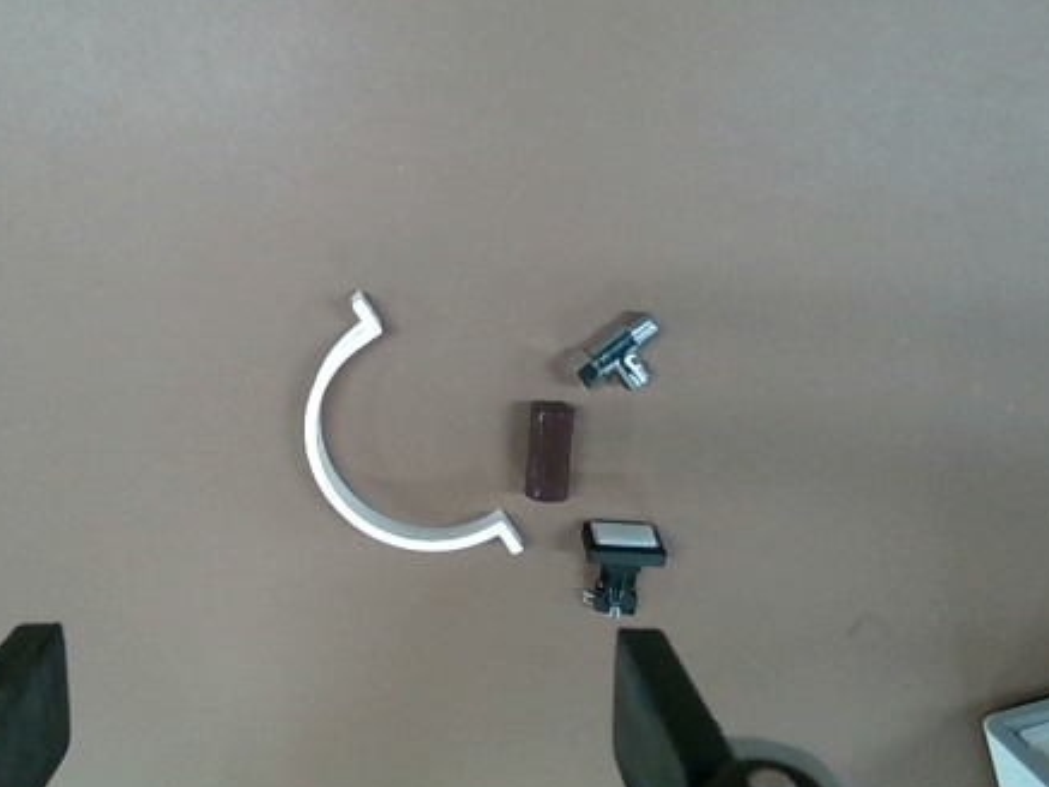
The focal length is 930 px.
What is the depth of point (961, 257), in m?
0.585
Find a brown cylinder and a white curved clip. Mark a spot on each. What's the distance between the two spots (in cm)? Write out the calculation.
Brown cylinder: at (548, 461), depth ~ 59.6 cm
White curved clip: at (394, 533), depth ~ 61.3 cm
Offset across the image ~ 11.0 cm
Depth offset = 61.3 - 59.6 = 1.7 cm
Distance = sqrt(offset across the image**2 + depth offset**2) = sqrt(11.0**2 + 1.7**2) = 11.1 cm
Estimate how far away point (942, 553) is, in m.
0.624
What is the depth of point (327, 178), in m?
0.590
